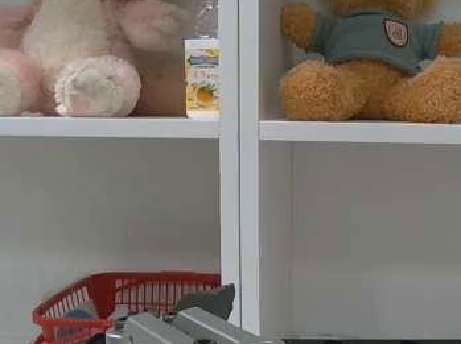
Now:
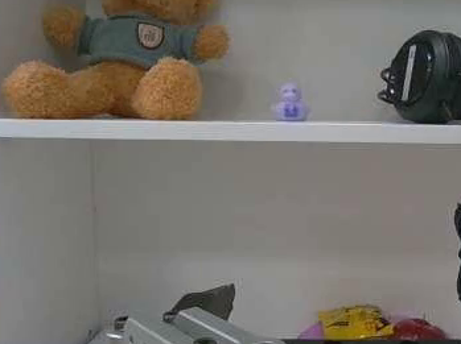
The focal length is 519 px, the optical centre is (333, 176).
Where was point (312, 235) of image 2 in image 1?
out of view
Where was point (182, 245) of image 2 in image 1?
[384, 250]
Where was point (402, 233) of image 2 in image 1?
out of view
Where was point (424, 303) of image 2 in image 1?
out of view
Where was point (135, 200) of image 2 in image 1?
[337, 204]
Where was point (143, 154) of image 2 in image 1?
[348, 156]
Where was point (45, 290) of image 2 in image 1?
[277, 298]
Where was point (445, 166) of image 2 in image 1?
out of view
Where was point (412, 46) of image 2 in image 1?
out of view
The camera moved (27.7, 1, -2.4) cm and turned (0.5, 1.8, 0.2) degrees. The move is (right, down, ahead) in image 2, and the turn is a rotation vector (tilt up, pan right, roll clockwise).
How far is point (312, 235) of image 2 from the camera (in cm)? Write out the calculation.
Same point in image 1: out of view, so can't triangulate
Depth: about 76.6 cm
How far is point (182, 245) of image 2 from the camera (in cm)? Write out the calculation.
Same point in image 1: (384, 250)
Lens distortion: small
With the camera's turn undone = (384, 250) rotated by (-0.5, -1.8, -0.2) degrees = (368, 254)
Parallax in x = 368 - 182 = 186 px
Pixels from centre = 368 - 333 = 35 px
Depth = (focal length * move right - pixels from centre * move ahead) / parallax = (519 * 27.7 - 35 * (-2.4)) / 186 = (14376.3 - (-84)) / 186 = 14460.3 / 186 = 77.7 cm
